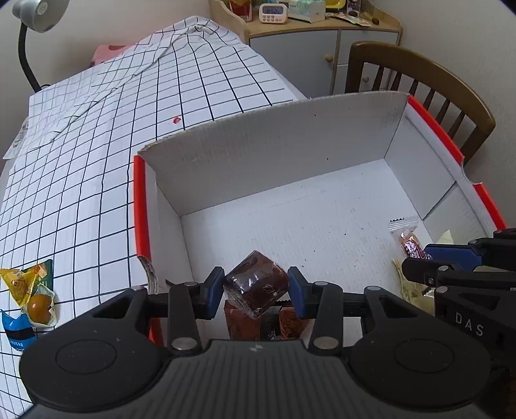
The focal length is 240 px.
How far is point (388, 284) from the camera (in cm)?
21.0
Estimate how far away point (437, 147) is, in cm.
17.9
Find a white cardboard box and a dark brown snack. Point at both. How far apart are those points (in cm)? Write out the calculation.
White cardboard box: pixel (305, 184), depth ≈ 27.3 cm
Dark brown snack: pixel (257, 282), depth ≈ 13.9 cm
Gap across the image ≈ 9.4 cm
Depth gap = 27.3 - 13.9 = 13.4 cm
Straight-line distance = √(gap across the image² + depth gap²) = √(9.4² + 13.4²) = 16.4 cm
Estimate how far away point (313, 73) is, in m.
0.645
